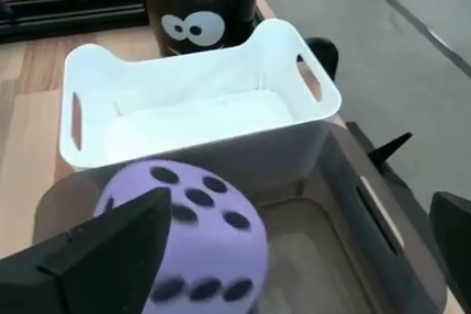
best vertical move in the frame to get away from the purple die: up
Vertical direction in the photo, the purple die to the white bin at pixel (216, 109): up.
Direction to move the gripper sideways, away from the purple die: right.
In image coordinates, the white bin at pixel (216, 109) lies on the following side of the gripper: left.
